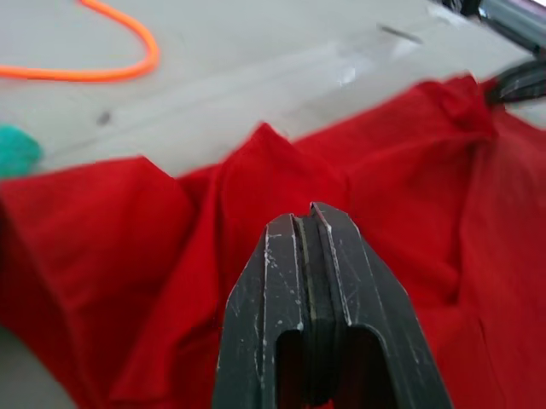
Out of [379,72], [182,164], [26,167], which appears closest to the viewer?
[26,167]

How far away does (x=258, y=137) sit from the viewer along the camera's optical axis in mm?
142

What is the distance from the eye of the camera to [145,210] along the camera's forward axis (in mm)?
109

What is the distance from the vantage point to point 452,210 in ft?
0.691

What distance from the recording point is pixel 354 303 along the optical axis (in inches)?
2.29

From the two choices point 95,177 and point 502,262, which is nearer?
point 95,177

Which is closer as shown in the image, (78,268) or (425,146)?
(78,268)

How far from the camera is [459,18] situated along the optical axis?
568 millimetres

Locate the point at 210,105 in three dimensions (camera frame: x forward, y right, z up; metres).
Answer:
(0.216, -0.040, 0.063)

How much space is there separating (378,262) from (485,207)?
0.645ft

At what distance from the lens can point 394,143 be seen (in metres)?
0.230

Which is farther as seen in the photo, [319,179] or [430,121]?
[430,121]

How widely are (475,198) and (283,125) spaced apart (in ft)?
0.453

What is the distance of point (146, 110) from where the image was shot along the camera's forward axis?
0.197m

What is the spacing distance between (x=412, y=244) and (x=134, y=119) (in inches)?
6.59

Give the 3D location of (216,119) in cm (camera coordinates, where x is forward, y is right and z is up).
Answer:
(20.8, -3.5, 5.2)

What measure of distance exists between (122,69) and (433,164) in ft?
0.710

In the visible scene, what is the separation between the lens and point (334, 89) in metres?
0.276

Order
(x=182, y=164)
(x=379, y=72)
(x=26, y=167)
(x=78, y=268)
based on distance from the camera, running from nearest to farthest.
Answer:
1. (x=78, y=268)
2. (x=26, y=167)
3. (x=182, y=164)
4. (x=379, y=72)

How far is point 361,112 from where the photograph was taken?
0.802ft

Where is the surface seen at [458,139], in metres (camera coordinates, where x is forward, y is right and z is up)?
(0.246, 0.137, 0.047)

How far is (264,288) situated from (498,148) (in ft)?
0.910

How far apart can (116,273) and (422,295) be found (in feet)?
0.450
